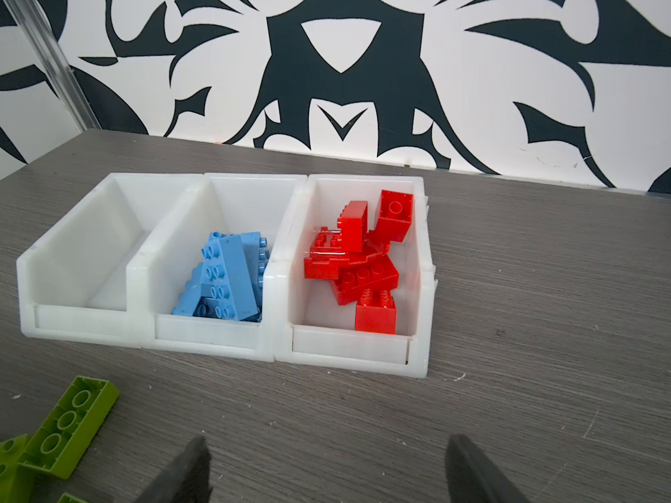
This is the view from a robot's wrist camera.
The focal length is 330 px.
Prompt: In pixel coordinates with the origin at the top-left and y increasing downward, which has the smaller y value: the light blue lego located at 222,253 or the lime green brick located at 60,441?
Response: The light blue lego

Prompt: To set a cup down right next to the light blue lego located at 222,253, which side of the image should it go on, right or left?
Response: Left

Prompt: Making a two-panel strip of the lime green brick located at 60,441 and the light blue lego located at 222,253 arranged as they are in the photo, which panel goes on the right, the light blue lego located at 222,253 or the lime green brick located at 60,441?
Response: The light blue lego

